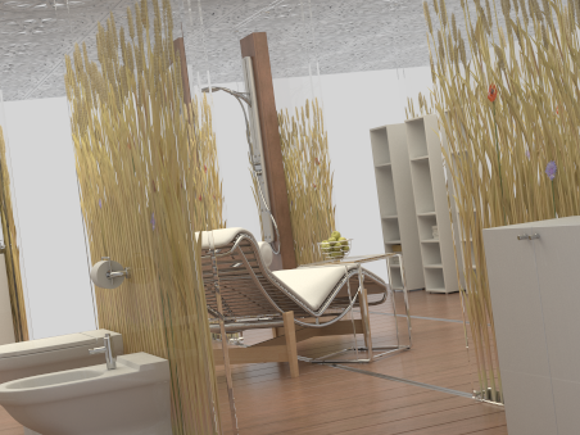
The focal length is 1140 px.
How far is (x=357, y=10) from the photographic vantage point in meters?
11.7

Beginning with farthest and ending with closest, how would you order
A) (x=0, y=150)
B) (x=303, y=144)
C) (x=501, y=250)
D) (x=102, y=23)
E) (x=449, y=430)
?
(x=303, y=144) > (x=0, y=150) > (x=102, y=23) > (x=449, y=430) > (x=501, y=250)

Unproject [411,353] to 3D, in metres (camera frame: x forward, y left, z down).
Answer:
(6.21, -0.66, 0.74)

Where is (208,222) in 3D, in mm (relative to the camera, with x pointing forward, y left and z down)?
(3752, 269, 17)

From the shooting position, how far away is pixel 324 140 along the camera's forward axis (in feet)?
29.9

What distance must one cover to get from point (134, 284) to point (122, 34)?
100 centimetres

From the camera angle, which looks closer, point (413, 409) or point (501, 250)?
point (501, 250)

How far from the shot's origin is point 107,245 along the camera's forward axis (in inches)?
195

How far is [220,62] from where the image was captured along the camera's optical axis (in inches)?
566

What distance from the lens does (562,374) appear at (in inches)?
133

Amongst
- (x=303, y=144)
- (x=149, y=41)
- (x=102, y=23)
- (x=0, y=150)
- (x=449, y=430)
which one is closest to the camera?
(x=149, y=41)

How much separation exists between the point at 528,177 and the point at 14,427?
9.20ft

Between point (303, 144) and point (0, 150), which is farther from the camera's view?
point (303, 144)

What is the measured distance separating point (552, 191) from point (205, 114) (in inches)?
161

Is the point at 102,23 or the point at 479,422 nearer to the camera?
the point at 479,422

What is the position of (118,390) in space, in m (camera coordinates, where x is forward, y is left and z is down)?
(4.09, 0.61, 0.62)

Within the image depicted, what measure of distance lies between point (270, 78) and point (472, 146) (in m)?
5.58

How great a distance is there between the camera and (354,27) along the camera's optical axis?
42.4 feet

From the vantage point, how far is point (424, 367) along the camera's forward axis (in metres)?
5.66

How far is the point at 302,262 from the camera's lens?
9.73m

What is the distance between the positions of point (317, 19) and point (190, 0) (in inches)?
171

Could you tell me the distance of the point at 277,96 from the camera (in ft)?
32.1

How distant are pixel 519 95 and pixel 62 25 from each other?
2289 mm
